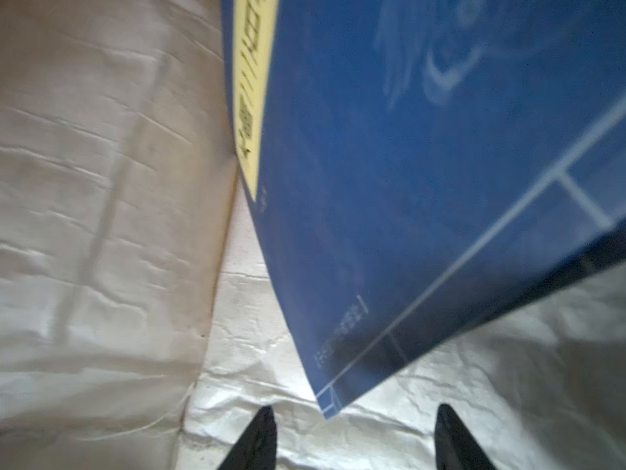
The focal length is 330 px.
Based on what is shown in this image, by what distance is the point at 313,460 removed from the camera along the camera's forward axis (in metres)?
0.144

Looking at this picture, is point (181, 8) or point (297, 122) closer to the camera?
point (297, 122)

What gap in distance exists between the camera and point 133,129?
15.4 cm

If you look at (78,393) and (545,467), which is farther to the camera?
(78,393)

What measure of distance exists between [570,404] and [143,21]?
215 mm

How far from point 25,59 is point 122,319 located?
103mm

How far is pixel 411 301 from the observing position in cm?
7.1

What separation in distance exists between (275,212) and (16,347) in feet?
0.334

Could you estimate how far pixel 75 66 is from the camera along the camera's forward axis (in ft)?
0.494

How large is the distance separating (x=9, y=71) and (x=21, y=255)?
0.219 feet

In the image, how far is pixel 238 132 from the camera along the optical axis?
153mm

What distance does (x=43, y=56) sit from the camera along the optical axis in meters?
0.148

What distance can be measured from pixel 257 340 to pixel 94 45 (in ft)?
0.459

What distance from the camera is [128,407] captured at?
0.158 m

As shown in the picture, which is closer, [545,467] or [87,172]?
[545,467]

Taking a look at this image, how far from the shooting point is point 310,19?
0.079 m

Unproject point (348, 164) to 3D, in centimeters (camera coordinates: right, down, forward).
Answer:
(0.9, -1.6, 8.0)

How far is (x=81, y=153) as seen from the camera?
0.478 feet

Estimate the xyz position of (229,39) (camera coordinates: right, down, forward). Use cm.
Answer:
(-3.1, -7.0, 13.3)

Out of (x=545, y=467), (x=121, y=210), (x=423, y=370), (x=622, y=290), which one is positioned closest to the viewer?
(x=622, y=290)

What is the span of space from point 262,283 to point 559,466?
13.7 cm

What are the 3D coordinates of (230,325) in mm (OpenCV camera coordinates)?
(-40, 42, 175)

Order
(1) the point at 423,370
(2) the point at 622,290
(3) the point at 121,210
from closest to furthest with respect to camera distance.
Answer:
(2) the point at 622,290
(1) the point at 423,370
(3) the point at 121,210
